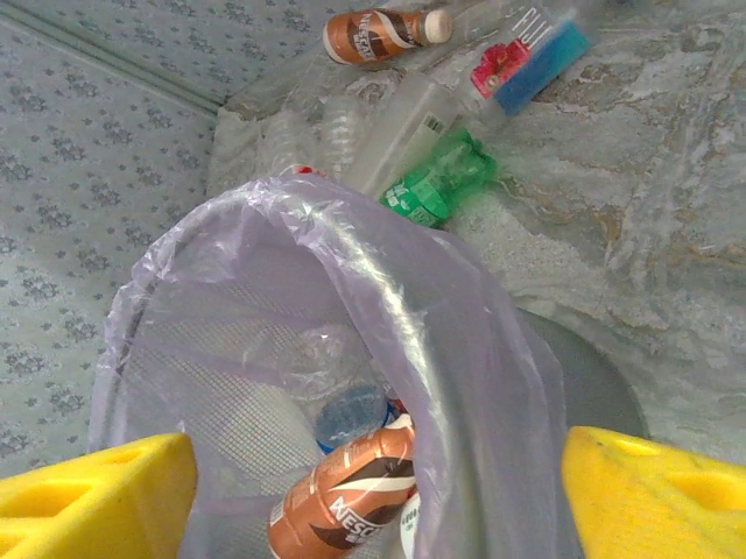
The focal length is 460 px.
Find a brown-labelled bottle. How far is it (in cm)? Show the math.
Pixel: (344, 495)
Edge pixels: (321, 462), (377, 530)
Apparent size = √((377 - 321)² + (530 - 462)²) = 88 px
Real size ≈ 5.4 cm
Depth = focal length × real size / apparent size = 460 × 5.4 / 88 = 28.2 cm
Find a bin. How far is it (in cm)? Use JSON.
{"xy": [385, 280], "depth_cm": 13.2}
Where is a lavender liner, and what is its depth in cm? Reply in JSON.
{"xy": [466, 384], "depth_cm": 12.6}
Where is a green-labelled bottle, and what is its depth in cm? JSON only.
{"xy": [437, 186], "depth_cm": 42.5}
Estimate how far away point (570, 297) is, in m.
0.372
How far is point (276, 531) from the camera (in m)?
0.292
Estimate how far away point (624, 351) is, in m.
0.338
